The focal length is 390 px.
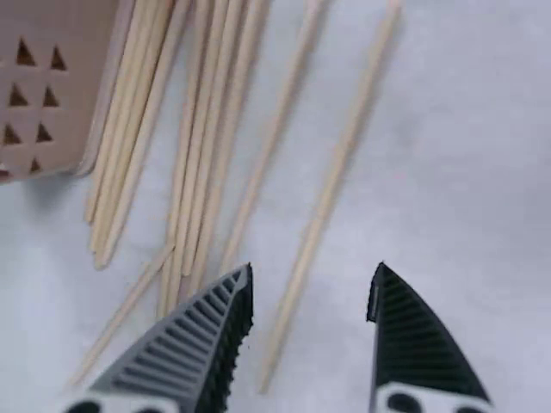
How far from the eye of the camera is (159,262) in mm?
201

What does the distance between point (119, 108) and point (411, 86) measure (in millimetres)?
128

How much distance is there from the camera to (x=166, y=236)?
196 millimetres

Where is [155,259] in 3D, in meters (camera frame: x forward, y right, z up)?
(0.201, -0.057, -0.030)

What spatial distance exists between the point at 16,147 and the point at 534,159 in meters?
0.207

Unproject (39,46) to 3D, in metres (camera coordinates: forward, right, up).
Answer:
(0.155, -0.090, 0.062)

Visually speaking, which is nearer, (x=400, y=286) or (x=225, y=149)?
(x=400, y=286)

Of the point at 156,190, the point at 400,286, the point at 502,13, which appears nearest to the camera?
the point at 400,286

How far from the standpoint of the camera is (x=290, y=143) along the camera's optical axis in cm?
16.8

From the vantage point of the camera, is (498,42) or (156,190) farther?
(156,190)

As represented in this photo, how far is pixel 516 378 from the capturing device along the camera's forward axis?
174mm

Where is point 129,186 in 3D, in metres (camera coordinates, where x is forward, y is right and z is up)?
(0.191, -0.067, 0.008)

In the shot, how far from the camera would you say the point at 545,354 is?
16.8 centimetres

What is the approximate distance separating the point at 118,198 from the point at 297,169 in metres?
0.092

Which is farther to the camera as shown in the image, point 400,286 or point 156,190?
point 156,190

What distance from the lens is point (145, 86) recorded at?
174mm

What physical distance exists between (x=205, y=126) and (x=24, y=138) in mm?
75

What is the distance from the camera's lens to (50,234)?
0.215 meters

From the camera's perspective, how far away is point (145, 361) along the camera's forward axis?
9.0 cm

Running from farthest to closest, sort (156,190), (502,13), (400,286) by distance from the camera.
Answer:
(156,190) > (502,13) > (400,286)

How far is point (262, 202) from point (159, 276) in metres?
0.072

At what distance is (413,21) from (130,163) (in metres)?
0.136

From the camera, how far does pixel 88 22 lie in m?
0.167
